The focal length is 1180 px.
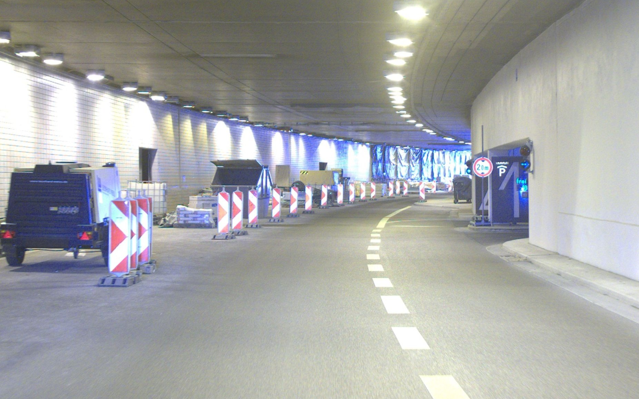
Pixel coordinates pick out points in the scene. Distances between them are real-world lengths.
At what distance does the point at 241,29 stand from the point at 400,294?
9.19 m

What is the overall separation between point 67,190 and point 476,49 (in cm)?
1111

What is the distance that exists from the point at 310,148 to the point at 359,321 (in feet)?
213

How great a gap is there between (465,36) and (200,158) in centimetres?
2645

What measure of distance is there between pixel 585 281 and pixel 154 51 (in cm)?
1356

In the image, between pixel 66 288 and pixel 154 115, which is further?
pixel 154 115

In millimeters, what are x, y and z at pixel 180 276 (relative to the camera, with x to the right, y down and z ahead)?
(-2130, 1174, 18186)

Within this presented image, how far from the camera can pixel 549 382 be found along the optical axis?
8.94m

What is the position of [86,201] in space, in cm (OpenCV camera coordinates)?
(-333, 2, 1689)

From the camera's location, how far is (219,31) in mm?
23638

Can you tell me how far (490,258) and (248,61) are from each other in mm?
9762

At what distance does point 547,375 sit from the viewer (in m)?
9.32

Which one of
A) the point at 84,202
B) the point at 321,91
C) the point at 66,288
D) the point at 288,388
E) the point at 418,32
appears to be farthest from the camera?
the point at 321,91

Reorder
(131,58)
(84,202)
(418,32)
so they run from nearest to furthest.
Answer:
1. (84,202)
2. (418,32)
3. (131,58)

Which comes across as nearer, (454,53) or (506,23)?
(506,23)

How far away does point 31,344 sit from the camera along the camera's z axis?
10830 millimetres

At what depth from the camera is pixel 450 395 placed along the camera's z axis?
8.44 m

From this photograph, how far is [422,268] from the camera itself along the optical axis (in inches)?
792

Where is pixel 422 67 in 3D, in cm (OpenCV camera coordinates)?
(271, -345, 3110)

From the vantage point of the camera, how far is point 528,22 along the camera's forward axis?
864 inches

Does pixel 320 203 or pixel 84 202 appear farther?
pixel 320 203

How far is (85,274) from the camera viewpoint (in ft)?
60.7

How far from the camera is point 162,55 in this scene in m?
28.5
